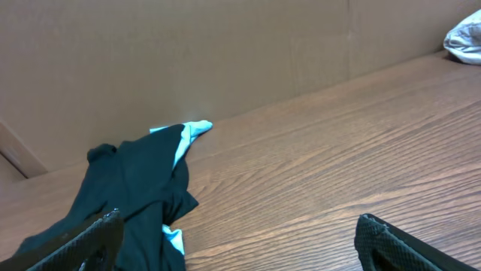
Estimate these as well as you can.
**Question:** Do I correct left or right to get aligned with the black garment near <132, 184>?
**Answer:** left

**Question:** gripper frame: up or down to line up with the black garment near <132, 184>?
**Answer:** down

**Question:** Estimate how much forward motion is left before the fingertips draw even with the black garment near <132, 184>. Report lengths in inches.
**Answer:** 10.5 inches

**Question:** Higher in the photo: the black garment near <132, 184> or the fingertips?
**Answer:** the black garment near <132, 184>

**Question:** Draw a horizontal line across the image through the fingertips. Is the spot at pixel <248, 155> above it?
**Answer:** yes

